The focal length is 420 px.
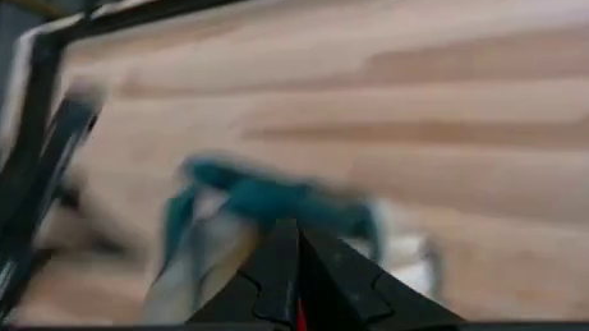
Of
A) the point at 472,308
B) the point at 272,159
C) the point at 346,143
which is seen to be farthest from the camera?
the point at 272,159

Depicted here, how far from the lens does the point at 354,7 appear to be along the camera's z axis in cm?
34.0

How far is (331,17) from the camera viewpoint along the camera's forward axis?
0.351m

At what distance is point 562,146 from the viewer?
0.249 metres

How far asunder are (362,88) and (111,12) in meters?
0.379

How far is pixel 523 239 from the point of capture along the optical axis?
0.253 meters

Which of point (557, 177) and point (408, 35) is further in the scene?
point (408, 35)

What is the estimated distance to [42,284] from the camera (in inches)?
21.33

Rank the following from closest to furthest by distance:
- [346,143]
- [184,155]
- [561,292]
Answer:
1. [561,292]
2. [346,143]
3. [184,155]

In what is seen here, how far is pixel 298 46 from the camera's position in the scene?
0.365m

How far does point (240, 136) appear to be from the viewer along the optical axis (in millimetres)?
386

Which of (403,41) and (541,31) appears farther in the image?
(403,41)

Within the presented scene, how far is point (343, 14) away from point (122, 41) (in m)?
0.320

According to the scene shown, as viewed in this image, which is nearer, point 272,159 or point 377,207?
point 377,207

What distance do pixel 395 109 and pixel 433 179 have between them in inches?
2.30

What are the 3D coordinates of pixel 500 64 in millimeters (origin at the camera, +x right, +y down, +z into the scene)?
(131, -65, 274)

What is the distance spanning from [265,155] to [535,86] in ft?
0.677

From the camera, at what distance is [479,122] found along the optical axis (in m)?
0.276

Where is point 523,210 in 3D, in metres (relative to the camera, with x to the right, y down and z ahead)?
(0.135, 0.026, 0.255)

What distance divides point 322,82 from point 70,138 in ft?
0.644

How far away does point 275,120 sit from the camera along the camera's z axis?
0.367 m

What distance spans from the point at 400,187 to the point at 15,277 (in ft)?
0.865

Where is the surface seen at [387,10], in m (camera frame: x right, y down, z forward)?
(0.071, -0.119, 0.323)
